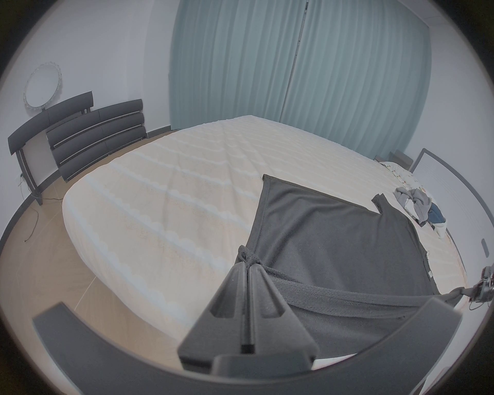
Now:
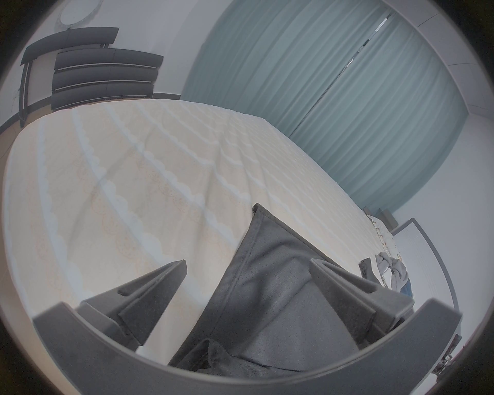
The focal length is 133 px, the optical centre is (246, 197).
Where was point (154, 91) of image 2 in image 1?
[147, 131]
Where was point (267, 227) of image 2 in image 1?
[274, 185]
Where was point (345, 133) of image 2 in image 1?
[327, 96]
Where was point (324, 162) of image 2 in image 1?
[320, 129]
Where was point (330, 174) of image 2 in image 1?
[330, 138]
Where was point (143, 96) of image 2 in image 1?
[140, 138]
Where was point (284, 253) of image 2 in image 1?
[291, 197]
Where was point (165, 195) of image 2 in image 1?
[208, 186]
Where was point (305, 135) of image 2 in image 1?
[293, 113]
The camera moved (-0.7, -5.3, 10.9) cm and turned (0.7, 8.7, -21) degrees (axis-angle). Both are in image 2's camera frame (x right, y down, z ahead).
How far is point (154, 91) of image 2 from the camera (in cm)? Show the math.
Match in image 1: (147, 131)
Lens distortion: too large to triangulate
Depth by eye ≈ 118.5 cm
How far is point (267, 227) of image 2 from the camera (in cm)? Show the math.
Match in image 1: (274, 185)
Lens distortion: small
With the camera's turn undone = (274, 185) rotated by (-0.7, -8.7, 21) degrees = (256, 194)
Parallax in y = 194 - 227 = -33 px
Pixels from centre = 194 - 197 = -3 px
Depth = (focal length × move down - pixels from centre × move ahead) / parallax = (133 × (-5.3) - (-3) × 10.9) / (-33) = (-704.9 - (-32.7)) / (-33) = -672.2 / (-33) = 20.4 cm
